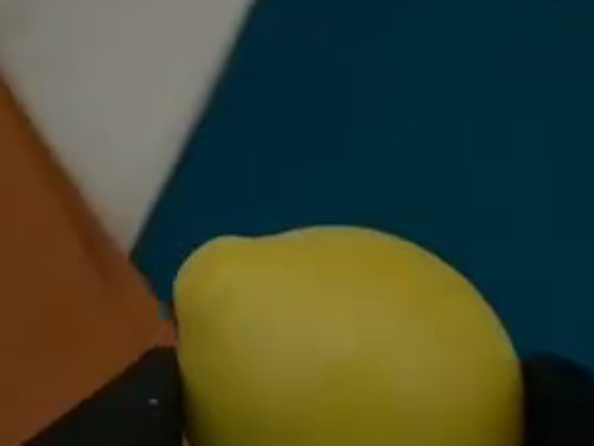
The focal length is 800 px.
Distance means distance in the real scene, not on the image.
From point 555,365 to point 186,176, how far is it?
0.161 metres

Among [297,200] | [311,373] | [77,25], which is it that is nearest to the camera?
[311,373]

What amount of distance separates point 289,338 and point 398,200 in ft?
0.596

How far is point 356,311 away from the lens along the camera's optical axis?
9.7 cm

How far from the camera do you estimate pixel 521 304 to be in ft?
0.968

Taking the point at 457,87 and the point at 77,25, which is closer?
the point at 77,25

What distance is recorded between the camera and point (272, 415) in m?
0.095

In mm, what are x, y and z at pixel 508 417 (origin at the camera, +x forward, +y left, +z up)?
(100, -27, -25)

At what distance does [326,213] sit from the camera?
26.2 centimetres

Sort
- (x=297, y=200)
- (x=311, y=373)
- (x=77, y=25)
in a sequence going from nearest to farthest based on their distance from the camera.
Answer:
1. (x=311, y=373)
2. (x=77, y=25)
3. (x=297, y=200)

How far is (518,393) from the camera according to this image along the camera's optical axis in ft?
0.336

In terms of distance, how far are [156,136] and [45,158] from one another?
34 mm

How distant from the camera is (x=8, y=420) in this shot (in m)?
0.222

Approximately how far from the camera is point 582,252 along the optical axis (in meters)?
0.304

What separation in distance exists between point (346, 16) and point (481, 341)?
0.580 feet

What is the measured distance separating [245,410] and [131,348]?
0.147 m

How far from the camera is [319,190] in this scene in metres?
0.261

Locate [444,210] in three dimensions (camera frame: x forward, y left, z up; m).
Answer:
(0.279, -0.051, 0.004)

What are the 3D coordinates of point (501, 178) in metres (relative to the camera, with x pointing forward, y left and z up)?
(0.287, -0.073, 0.016)

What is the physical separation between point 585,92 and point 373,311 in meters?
0.231

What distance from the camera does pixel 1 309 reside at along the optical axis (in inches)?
8.66

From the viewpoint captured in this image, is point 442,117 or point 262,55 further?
point 442,117

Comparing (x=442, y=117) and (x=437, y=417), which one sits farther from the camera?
(x=442, y=117)
